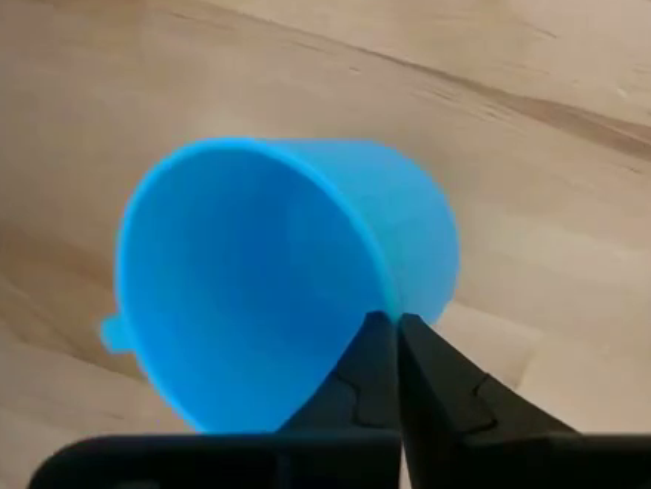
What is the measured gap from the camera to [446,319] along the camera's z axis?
215 millimetres

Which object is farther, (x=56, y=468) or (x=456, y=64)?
(x=456, y=64)

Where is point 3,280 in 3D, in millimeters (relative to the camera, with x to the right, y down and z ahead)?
(-165, 19, 256)

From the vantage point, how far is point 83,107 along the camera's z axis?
22.8 centimetres

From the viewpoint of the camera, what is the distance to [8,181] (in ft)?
0.80

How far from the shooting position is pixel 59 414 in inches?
10.50

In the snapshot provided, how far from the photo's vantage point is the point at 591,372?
20.7cm

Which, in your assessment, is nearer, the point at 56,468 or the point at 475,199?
the point at 56,468

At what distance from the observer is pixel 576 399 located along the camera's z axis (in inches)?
8.31

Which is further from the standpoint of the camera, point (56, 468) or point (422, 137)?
point (422, 137)

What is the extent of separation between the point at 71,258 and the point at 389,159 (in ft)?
0.54

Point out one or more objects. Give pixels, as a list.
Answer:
- handle (111, 334)

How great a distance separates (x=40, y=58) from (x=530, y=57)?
21.7cm

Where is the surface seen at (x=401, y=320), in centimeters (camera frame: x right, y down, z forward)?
(1.6, 1.6, 10.0)

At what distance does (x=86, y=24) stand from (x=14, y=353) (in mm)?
173

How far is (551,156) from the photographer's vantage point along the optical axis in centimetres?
19.3

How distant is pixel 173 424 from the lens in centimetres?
25.4

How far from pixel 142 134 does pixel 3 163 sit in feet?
0.25
